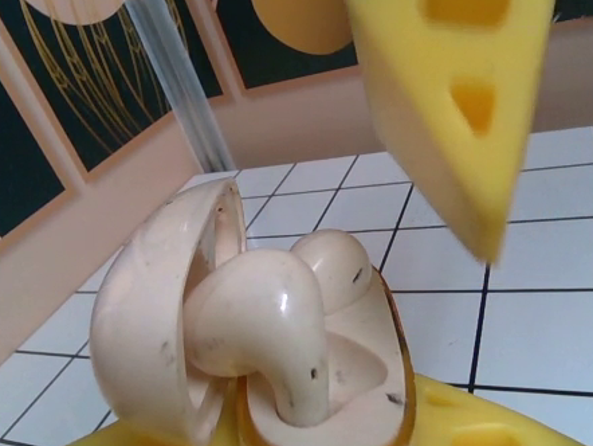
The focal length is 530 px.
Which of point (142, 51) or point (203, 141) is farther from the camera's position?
point (203, 141)

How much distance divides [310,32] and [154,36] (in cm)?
24.8

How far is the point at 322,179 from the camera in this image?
723mm

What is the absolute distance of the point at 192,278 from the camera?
6.8cm

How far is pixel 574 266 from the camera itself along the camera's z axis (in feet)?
1.406

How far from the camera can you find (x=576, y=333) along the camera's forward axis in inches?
14.66

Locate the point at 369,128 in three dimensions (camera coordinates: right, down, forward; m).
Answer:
(0.110, -0.142, 0.791)

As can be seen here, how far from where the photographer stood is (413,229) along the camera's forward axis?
1.808ft

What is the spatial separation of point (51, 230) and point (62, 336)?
13.7cm

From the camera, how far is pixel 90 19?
729 millimetres

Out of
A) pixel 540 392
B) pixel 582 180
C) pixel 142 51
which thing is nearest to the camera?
pixel 540 392

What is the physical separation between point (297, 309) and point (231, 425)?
20mm

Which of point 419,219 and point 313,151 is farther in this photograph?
point 313,151

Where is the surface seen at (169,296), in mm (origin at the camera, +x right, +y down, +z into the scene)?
(-15, 8, 62)

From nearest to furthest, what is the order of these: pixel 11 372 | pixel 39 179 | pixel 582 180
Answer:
pixel 582 180 → pixel 11 372 → pixel 39 179

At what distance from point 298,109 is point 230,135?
0.143 m

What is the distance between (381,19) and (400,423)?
0.156 ft

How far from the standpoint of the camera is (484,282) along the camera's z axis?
0.448 metres

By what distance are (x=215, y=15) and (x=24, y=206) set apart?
1.265 feet

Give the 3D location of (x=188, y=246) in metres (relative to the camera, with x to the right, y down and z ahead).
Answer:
(-0.014, 0.003, 0.068)

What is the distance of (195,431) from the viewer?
2.49 inches

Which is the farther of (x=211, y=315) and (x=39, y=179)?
(x=39, y=179)

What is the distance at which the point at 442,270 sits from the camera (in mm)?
480
